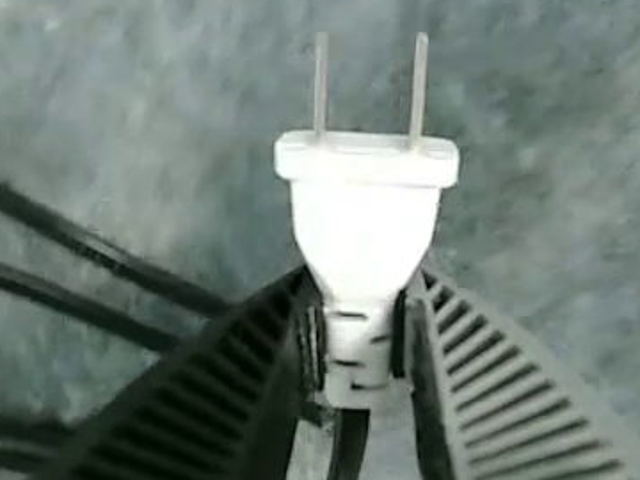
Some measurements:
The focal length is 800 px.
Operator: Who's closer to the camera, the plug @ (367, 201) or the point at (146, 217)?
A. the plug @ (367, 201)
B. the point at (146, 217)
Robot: A
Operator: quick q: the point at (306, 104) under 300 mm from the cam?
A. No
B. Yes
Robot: B
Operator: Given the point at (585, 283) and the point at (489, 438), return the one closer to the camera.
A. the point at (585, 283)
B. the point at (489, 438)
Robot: B
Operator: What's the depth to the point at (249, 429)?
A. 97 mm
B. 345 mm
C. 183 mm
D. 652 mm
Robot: A
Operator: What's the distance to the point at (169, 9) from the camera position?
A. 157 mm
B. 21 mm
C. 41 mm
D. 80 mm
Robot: A
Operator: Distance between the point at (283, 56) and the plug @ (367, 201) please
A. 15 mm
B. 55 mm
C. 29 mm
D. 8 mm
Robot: B
